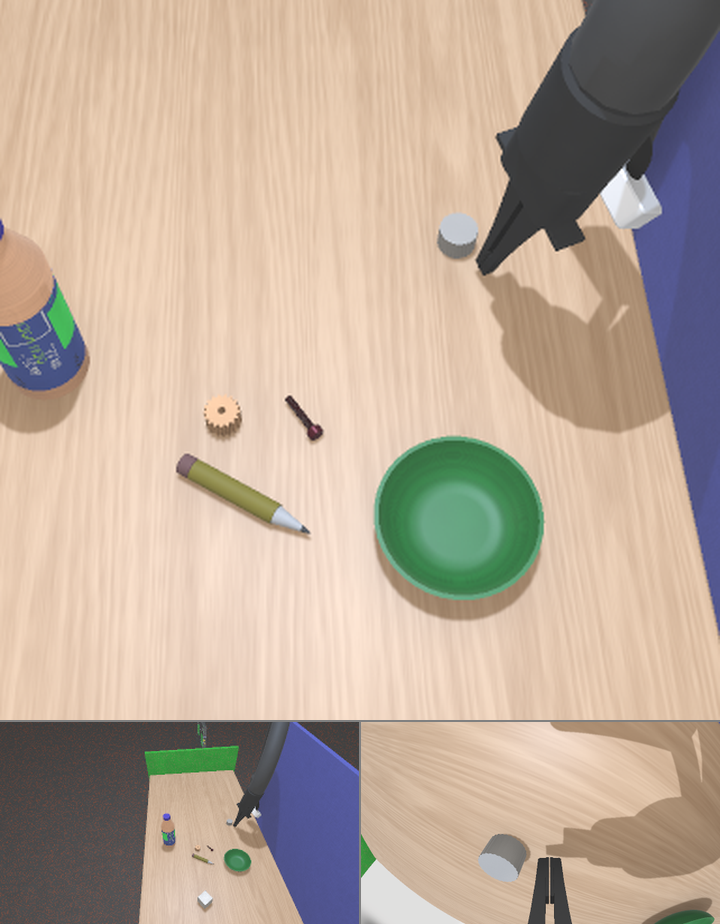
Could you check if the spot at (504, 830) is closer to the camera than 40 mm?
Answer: no
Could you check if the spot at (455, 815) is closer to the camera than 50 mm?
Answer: no
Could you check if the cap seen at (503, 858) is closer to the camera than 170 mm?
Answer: yes
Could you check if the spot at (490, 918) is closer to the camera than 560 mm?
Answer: yes
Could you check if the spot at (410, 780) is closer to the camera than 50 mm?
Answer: no
